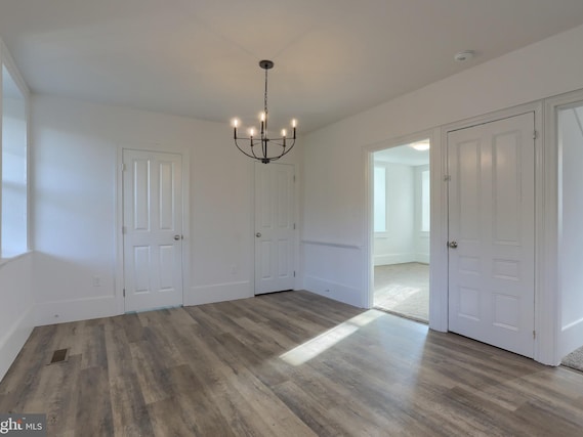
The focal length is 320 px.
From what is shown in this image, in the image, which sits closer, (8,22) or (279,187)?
(8,22)

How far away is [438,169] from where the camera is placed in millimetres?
3460

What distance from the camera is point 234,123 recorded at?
2973mm

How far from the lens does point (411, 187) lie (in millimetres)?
8750

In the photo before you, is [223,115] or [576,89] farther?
[223,115]

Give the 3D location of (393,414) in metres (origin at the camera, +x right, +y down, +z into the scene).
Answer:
(0.64, 1.23, 2.01)

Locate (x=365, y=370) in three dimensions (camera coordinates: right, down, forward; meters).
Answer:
(0.60, 1.23, 2.59)

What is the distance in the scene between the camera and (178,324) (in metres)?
3.83

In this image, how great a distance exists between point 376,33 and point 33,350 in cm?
414

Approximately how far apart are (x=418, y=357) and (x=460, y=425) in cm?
92

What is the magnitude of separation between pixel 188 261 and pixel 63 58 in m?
2.72

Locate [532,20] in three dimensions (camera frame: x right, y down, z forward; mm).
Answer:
(1771, -1453, 2316)

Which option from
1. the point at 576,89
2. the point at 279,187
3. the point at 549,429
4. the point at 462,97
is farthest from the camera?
the point at 279,187

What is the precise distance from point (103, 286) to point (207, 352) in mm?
2022

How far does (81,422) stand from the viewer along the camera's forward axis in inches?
79.6

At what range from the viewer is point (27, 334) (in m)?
3.44

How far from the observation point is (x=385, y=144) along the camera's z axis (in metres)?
4.06

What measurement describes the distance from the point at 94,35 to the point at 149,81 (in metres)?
0.85

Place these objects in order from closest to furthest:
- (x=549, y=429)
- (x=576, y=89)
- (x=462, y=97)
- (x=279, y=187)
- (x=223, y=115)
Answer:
(x=549, y=429), (x=576, y=89), (x=462, y=97), (x=223, y=115), (x=279, y=187)

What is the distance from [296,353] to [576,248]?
272 cm

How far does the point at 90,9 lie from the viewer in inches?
91.0

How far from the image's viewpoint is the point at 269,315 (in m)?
4.13

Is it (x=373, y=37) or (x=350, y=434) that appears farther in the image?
(x=373, y=37)
